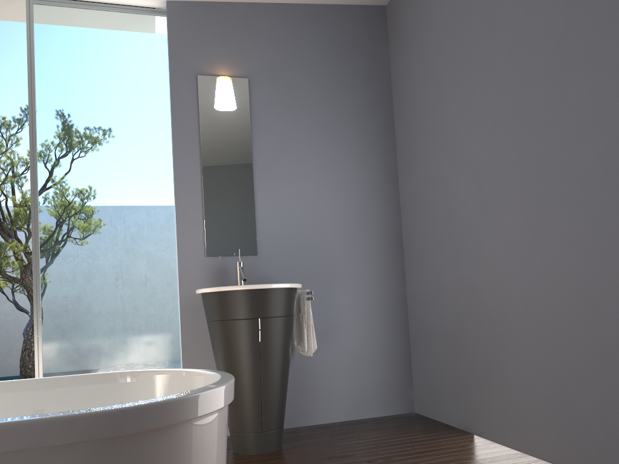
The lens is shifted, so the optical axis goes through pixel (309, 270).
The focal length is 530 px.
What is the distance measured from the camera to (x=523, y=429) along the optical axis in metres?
2.82

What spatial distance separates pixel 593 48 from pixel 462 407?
2.13 m

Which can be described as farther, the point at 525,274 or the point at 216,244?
the point at 216,244

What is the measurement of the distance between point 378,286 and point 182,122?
1.82 m

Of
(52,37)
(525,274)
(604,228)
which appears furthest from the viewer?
(52,37)

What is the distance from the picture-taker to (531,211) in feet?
8.84

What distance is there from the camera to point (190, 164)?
366 centimetres

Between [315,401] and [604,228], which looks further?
[315,401]

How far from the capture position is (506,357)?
9.60 feet

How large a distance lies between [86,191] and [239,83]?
1.30 meters

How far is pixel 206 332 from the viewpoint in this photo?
360 cm

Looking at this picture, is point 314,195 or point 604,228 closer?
point 604,228

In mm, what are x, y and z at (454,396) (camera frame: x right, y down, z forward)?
(937, 808, 3447)

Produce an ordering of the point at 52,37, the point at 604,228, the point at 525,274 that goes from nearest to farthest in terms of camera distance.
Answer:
the point at 604,228 < the point at 525,274 < the point at 52,37

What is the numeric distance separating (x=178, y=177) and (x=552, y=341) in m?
2.51

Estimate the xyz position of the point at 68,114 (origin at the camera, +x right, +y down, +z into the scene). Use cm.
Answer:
(-161, -104, 357)

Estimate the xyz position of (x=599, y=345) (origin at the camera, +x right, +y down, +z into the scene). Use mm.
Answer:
(1257, 323, 2319)

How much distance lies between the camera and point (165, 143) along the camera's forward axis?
373 cm

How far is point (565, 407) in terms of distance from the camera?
252 centimetres

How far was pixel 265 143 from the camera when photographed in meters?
3.82

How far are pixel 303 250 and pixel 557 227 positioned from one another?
5.86 ft

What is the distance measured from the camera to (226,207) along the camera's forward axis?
3.69m

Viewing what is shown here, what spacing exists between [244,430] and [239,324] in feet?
2.03
